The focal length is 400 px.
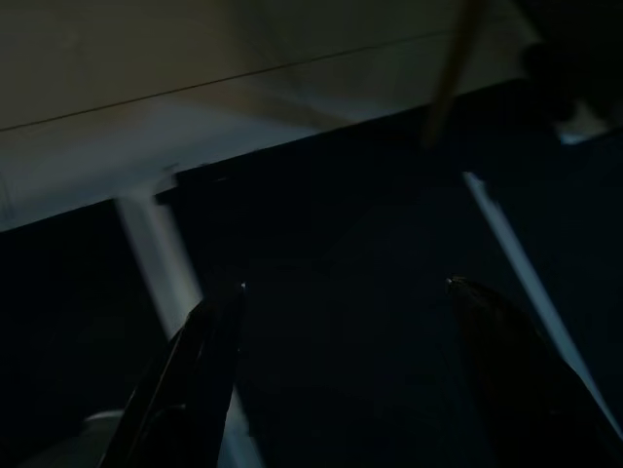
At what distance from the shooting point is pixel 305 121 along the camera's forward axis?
2.223ft

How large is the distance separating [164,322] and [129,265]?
91mm

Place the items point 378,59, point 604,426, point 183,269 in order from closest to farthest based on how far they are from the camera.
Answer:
1. point 604,426
2. point 183,269
3. point 378,59

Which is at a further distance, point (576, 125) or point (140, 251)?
point (576, 125)

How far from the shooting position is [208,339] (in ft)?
0.265

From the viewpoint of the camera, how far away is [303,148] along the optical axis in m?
0.649

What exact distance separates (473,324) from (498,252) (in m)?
0.544

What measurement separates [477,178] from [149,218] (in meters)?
0.512

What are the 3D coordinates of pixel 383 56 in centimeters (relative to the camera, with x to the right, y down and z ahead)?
(13.8, -34.8, 79.3)

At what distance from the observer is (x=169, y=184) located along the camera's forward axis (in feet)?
1.862

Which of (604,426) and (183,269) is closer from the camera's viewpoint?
(604,426)

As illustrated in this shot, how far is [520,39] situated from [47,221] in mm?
972

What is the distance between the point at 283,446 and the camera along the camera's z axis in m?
0.445

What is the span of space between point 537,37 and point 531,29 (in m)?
0.023

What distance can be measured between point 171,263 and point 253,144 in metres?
0.233

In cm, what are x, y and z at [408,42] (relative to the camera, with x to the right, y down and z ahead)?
(19.5, -38.8, 81.9)

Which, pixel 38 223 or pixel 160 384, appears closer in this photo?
pixel 160 384

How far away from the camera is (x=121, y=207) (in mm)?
541

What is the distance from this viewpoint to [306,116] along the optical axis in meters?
0.684

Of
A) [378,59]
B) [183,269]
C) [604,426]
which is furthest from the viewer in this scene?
[378,59]

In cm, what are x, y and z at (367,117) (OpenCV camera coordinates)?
(9.4, -19.7, 69.8)

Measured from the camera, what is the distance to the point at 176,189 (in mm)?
566

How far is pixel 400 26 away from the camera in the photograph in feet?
2.730
